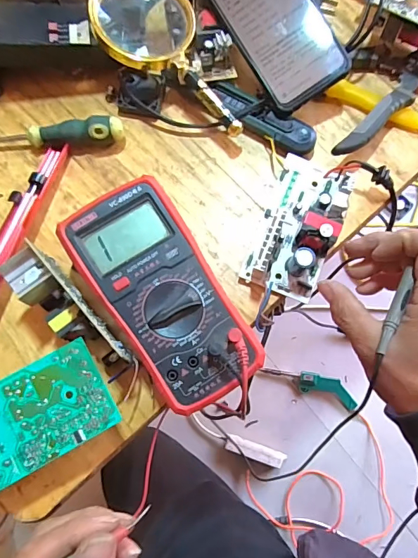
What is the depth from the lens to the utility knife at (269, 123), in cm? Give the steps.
Opposite edges: (211, 88), (315, 143)
True span across the line of sight ~ 11.1 cm
Span in the image = sqrt((315 - 211)**2 + (143 - 88)**2) = 118 px
Focal length ~ 420 px
Distance = focal length * true span / span in the image = 420 * 11.1 / 118 = 39.5 cm
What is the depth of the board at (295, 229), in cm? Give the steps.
Opposite edges: (322, 172), (272, 293)
True span across the line of sight ~ 11.5 cm
Span in the image = sqrt((322 - 272)**2 + (293 - 172)**2) = 131 px
Distance = focal length * true span / span in the image = 420 * 11.5 / 131 = 36.9 cm
